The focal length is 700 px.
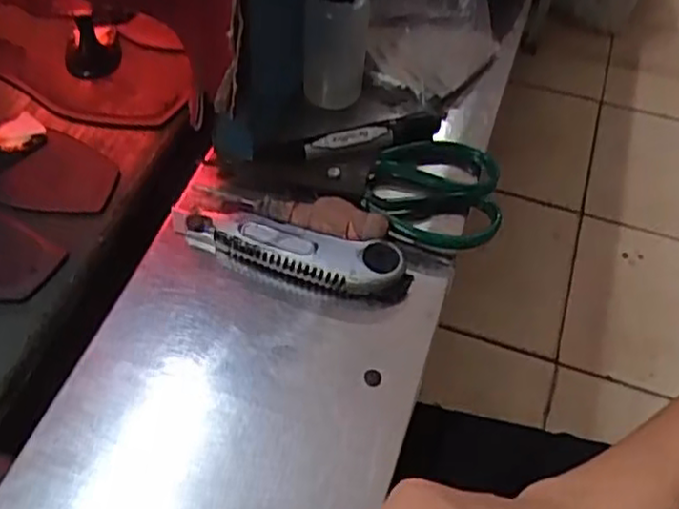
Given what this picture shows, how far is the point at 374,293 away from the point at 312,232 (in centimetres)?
5.9

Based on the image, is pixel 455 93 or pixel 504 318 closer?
pixel 455 93

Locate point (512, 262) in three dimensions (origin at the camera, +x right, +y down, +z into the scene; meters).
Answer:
(0.355, 0.017, 1.477)

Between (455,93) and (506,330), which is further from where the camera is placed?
(506,330)

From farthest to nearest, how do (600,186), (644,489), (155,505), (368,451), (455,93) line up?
(600,186) → (455,93) → (368,451) → (155,505) → (644,489)

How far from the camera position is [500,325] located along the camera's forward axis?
1466 millimetres

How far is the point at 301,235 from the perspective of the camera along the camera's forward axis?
0.473 meters

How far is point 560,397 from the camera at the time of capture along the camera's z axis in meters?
1.447

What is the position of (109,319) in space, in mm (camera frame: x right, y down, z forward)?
(-148, 42, 444)

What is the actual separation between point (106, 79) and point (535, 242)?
1113mm

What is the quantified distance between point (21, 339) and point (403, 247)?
0.263 m

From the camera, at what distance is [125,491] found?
37.2 cm

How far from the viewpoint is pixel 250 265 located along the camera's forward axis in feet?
1.572

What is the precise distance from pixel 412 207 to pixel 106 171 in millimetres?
246

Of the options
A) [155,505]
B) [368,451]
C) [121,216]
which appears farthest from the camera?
[121,216]

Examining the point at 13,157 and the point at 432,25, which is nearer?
the point at 13,157

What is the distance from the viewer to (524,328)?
148.5cm

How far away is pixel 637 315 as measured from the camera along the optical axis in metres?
1.447

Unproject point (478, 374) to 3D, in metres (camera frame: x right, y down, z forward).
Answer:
(0.272, 0.236, 1.411)

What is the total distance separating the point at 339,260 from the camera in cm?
46.2

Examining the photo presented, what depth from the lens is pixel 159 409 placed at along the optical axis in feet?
1.335

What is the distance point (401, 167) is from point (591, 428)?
112.6 cm

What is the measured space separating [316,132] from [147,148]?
0.464 ft
